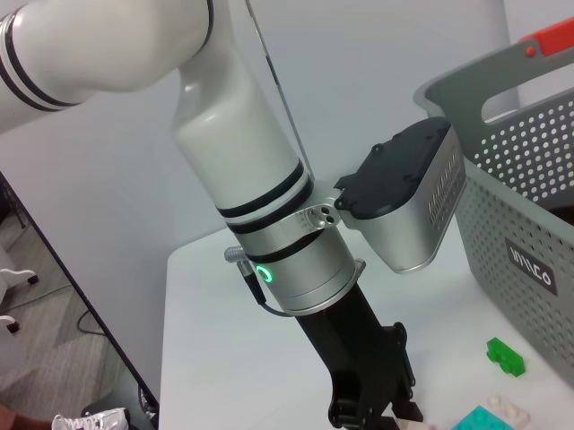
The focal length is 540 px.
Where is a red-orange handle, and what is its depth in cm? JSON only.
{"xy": [554, 39], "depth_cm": 48.8}
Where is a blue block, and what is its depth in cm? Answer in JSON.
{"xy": [477, 417], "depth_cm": 39.1}
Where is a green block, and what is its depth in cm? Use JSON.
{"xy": [500, 354], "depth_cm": 42.7}
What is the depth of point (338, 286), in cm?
33.3
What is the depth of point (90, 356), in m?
1.878
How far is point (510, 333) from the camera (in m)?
0.453
